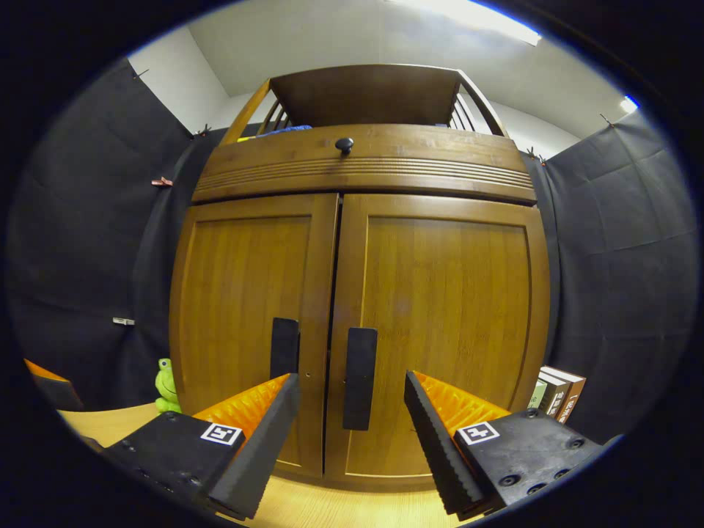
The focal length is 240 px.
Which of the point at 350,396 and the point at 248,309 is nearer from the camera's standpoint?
the point at 350,396

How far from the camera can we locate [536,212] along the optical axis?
0.249m

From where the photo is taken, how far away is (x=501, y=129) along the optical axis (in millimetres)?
307

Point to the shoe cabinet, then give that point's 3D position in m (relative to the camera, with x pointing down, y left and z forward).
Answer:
(357,293), at (0.039, -0.006, 0.267)

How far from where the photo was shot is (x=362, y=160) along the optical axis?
31.2 cm

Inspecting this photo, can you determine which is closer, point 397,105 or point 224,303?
point 224,303

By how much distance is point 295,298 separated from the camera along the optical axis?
0.911ft

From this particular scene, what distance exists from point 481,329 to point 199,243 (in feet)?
1.370

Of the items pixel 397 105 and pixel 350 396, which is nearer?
pixel 350 396

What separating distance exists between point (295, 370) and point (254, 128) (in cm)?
118.4

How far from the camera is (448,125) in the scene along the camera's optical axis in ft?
2.100

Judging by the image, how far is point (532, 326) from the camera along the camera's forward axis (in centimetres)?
22.0

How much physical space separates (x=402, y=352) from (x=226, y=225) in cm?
31.2

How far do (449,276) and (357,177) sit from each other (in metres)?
0.191

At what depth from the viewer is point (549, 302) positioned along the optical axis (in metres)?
0.221

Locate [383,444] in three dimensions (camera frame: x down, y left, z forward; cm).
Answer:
(26.9, -4.2, 22.0)

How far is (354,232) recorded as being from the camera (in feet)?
0.933

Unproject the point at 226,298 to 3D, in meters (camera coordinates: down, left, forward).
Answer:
(0.053, 0.172, 0.288)
